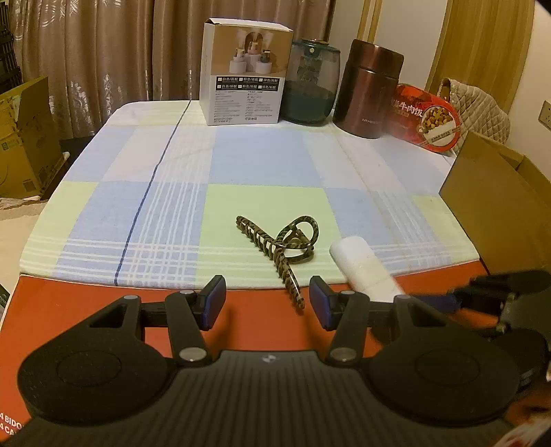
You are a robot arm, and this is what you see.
Question: how far away is the point at (365, 84) from the camera in this shot
Use millimetres. No need to be exact. Digits only.
Answer: 414

Question: delta depth the point at (337, 91) vs the point at (252, 415)? Use millimetres. No need to be exact. Digits only.
Answer: 435

Question: is the point at (101, 265) further away than 90 millimeters from cam
Write 1 for yes and 0 for no.
Answer: 1

Question: depth of the point at (82, 88)
Use millimetres. No need to be exact. Digits only.
Answer: 992

Question: What distance separates the point at (231, 251) from the camera? Use millimetres. No need to be exact. Digits only.
Answer: 237

Question: How far away from the viewer does the point at (137, 108) sit? Use millimetres. No need to be exact. Digits only.
Answer: 450

